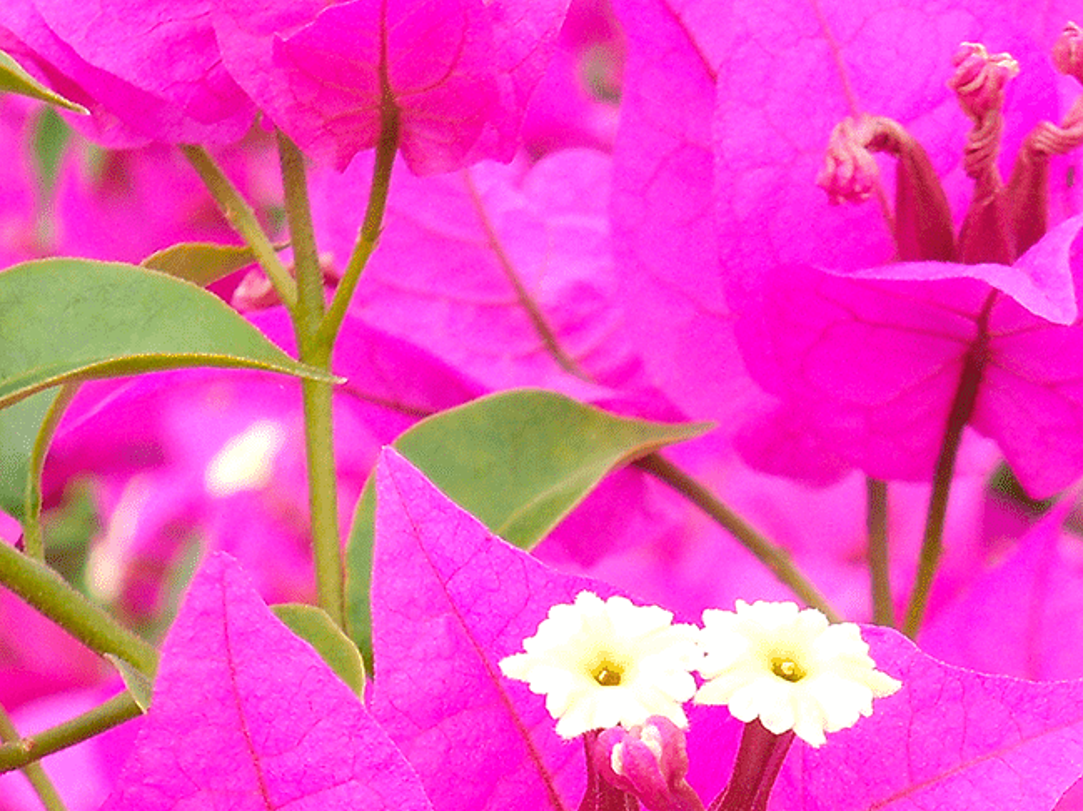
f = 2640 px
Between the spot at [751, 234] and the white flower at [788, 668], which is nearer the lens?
That's the white flower at [788, 668].

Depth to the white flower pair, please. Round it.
12cm, roughly.

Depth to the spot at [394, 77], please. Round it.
13cm or so.

